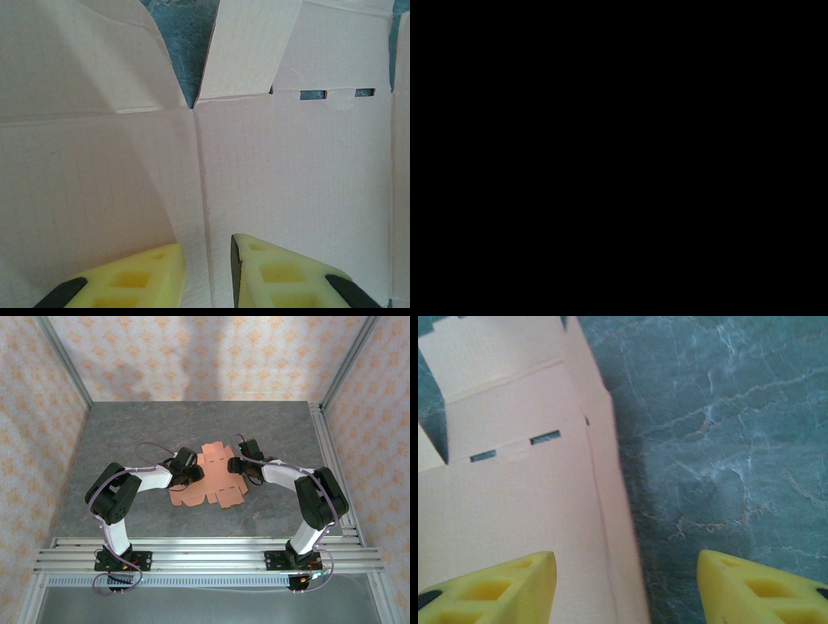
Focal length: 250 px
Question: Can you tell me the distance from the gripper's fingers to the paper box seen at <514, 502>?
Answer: 0.088 m.

